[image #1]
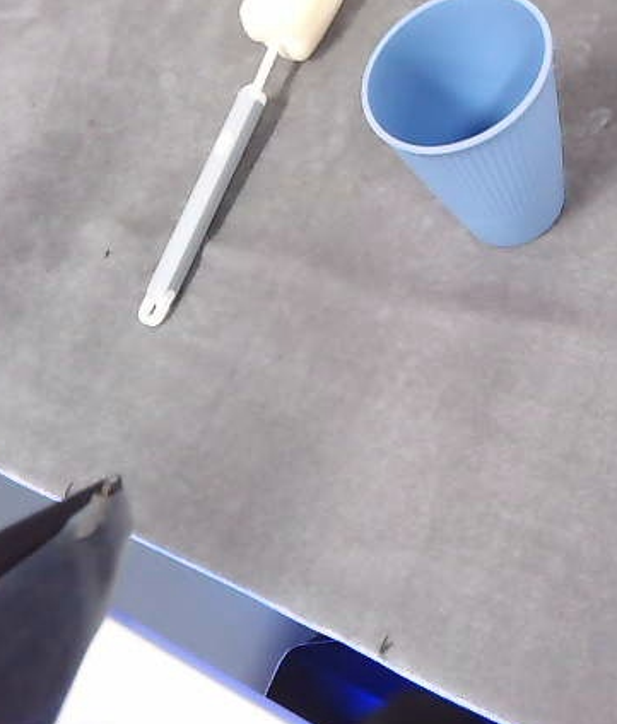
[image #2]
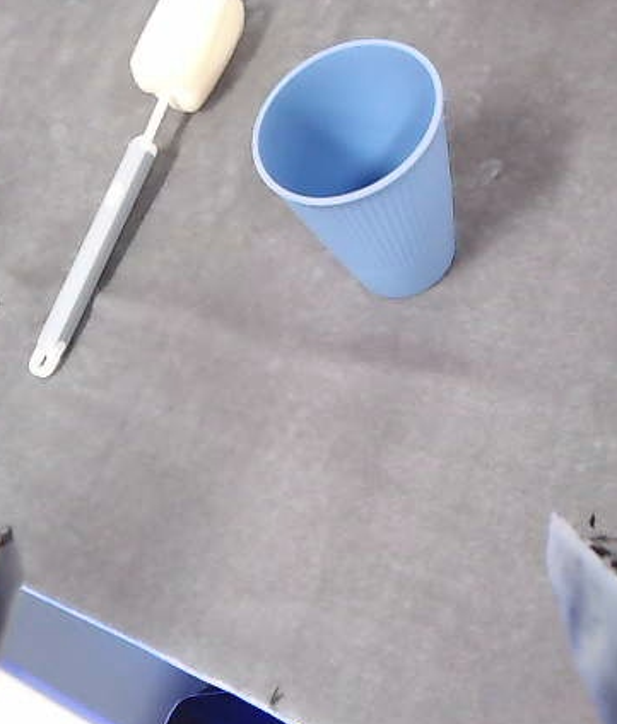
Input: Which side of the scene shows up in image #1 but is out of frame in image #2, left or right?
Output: left
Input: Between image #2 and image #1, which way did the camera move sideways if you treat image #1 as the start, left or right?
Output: right
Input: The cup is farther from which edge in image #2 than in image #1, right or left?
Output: right
